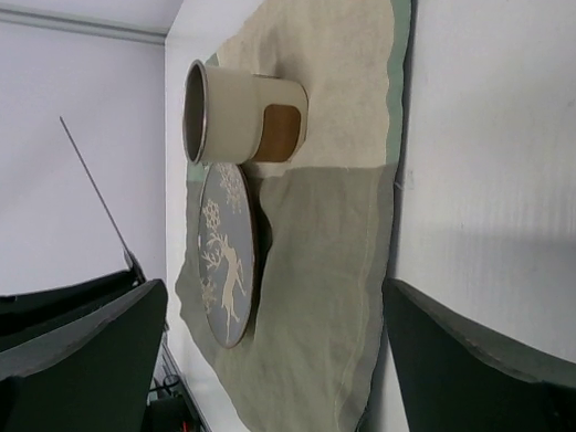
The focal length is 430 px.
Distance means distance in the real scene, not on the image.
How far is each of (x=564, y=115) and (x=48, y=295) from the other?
29.4cm

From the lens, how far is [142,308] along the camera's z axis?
12.0cm

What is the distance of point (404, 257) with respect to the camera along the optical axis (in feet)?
0.770

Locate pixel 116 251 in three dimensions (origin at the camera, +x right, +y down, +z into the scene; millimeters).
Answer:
(-407, 84, 1007)

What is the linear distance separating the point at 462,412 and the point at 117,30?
108.8 centimetres

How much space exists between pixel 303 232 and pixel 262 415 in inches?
7.64

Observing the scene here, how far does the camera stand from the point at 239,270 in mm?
468

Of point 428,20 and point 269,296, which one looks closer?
point 428,20

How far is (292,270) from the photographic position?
0.344 m

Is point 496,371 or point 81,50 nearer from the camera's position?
point 496,371

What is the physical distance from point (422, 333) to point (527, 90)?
0.117 metres

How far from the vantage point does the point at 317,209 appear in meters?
0.309

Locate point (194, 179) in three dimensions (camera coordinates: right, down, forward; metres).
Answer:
(-0.149, -0.057, 0.683)

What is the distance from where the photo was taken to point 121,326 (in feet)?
0.341

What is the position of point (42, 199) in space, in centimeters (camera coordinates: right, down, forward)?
(-54.5, -3.7, 94.0)

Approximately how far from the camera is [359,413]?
0.847 ft

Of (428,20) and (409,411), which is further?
(428,20)

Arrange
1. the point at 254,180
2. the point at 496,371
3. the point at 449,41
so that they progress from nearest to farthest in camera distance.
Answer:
the point at 496,371 → the point at 449,41 → the point at 254,180

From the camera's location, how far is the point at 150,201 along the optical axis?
3.395 feet

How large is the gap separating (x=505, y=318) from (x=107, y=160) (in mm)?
975

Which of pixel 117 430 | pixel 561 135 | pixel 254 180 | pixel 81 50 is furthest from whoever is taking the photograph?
pixel 81 50

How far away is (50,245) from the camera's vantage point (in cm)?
94.9

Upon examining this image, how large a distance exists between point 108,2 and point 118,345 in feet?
3.135
